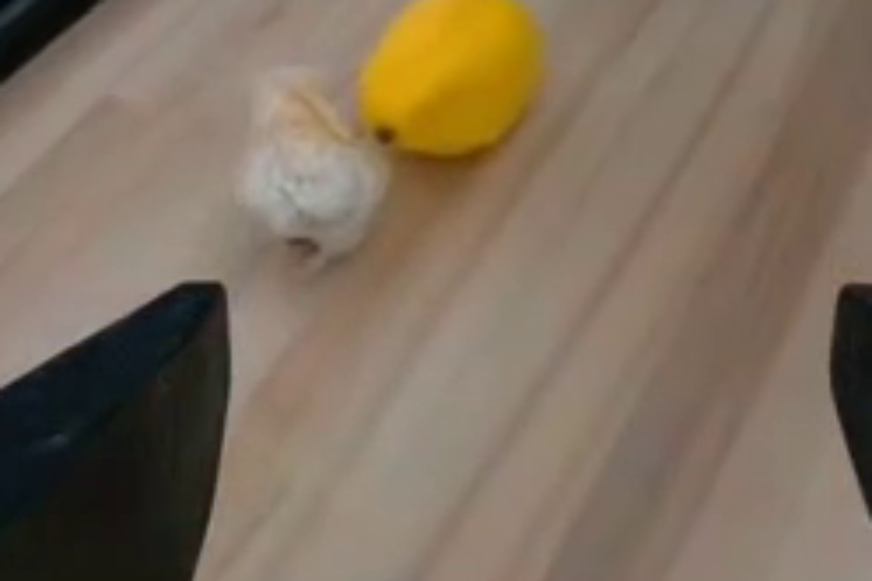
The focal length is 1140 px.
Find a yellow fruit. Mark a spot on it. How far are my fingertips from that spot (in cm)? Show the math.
Where the fingertips would meet: pixel (551, 345), depth: about 11.0 cm
Yellow fruit: pixel (450, 78), depth: about 33.2 cm
Ahead = object depth - fingertip depth = 33.2 - 11.0 = 22.2 cm
Right of the fingertips: about -0.9 cm
Down from the fingertips: about -3.9 cm
Straight-line distance = sqrt(ahead^2 + right^2 + down^2) = sqrt(22.2^2 + (-0.9)^2 + (-3.9)^2) = 22.6 cm
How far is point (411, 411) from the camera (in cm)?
29.7
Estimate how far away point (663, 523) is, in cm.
27.1
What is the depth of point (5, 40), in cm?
39.7
